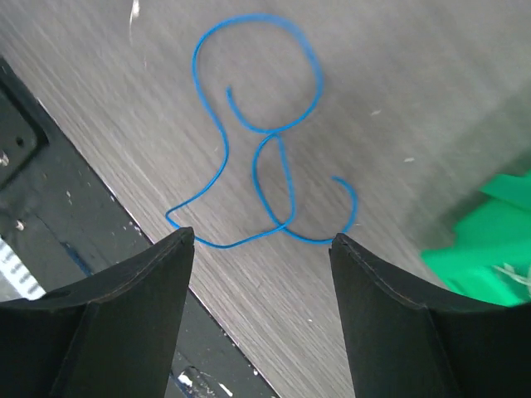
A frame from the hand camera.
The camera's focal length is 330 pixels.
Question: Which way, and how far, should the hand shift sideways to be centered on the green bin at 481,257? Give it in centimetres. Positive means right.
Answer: 9.7

